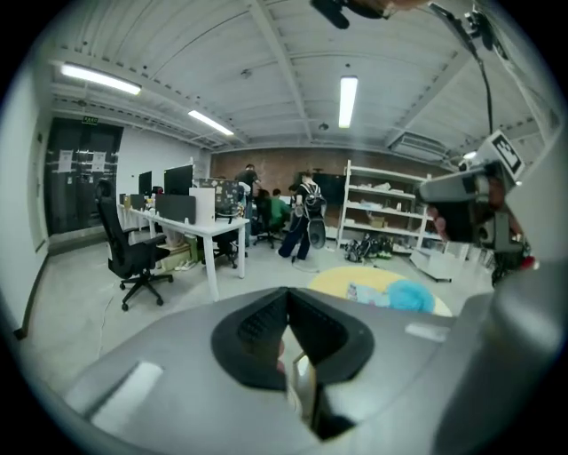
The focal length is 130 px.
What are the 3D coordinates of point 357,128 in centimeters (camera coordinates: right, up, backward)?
(171.3, 219.1, -259.3)

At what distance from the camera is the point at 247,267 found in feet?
6.08

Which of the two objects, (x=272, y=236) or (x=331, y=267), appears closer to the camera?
(x=331, y=267)

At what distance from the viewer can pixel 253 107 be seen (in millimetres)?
2250

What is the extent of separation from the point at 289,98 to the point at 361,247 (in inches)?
124.06

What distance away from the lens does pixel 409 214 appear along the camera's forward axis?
234.7cm

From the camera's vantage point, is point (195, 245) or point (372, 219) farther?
point (372, 219)

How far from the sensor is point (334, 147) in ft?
10.68

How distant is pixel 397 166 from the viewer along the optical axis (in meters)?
2.83

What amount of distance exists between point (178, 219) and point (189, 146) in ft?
12.95

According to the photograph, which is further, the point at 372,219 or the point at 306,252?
the point at 372,219

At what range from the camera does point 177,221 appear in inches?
42.28

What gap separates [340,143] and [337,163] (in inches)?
22.09

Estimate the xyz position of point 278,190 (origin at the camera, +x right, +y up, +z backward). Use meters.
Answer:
(-0.161, 0.671, -2.976)

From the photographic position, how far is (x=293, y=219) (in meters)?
2.12

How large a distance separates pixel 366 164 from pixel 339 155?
77.2 cm

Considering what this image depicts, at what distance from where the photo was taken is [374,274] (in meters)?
0.59
